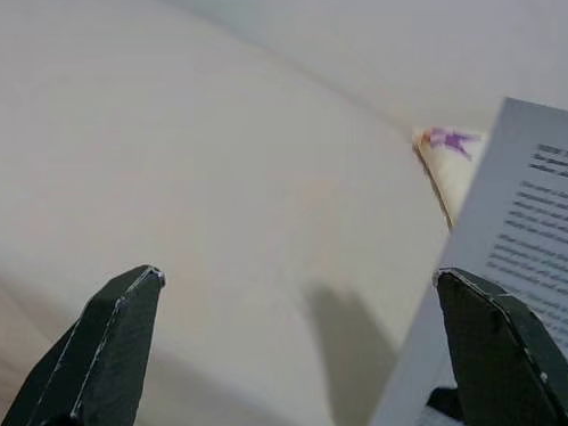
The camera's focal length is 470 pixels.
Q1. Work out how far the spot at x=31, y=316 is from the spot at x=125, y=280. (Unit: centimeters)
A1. ~16.7 centimeters

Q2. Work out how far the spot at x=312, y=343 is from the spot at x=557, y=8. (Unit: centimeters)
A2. ~90.3 centimeters

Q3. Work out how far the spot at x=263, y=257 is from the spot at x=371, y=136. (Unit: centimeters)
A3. ~57.8 centimeters

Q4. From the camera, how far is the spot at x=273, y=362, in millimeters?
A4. ~252 millimeters

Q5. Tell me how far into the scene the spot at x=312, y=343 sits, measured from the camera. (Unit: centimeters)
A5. ~28.2 centimeters

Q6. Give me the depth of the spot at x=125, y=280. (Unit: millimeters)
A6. ~97 millimeters

